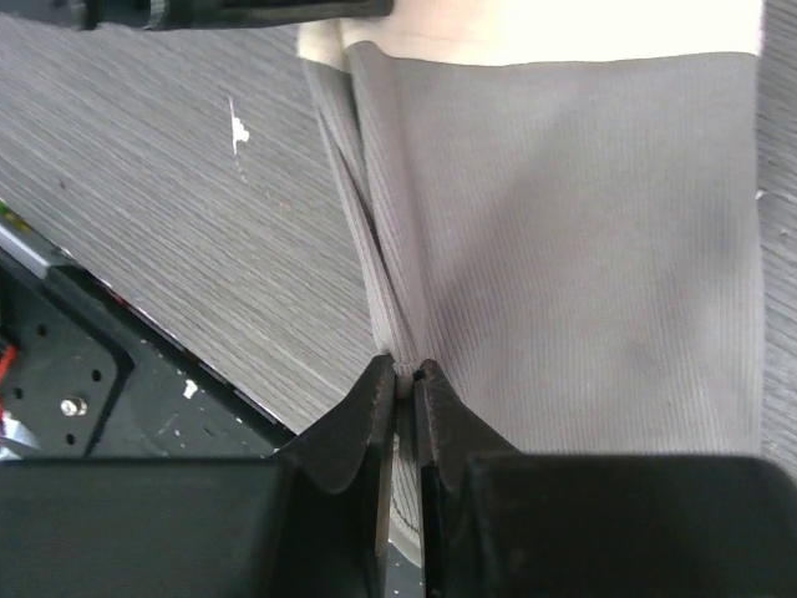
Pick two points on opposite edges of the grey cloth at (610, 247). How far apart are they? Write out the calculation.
True size ≈ 12.5 cm
Edges: (358, 247), (759, 247)
Size in the image = 759 - 358 = 401 px
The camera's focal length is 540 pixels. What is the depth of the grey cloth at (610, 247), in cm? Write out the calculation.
Depth = focal length × true size / size in the image = 540 × 12.5 / 401 = 16.8 cm
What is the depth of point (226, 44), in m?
0.227
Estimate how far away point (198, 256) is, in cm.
24.3
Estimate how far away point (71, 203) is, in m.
0.265
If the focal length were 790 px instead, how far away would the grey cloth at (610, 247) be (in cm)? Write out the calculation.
Depth = focal length × true size / size in the image = 790 × 12.5 / 401 = 24.6 cm
